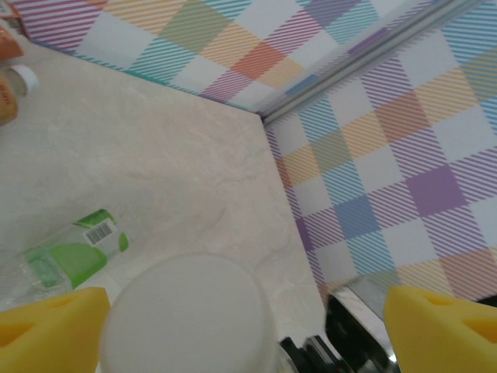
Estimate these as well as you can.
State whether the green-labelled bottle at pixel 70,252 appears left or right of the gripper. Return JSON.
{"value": "left"}
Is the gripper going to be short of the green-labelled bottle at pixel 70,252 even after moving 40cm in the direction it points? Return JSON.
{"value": false}
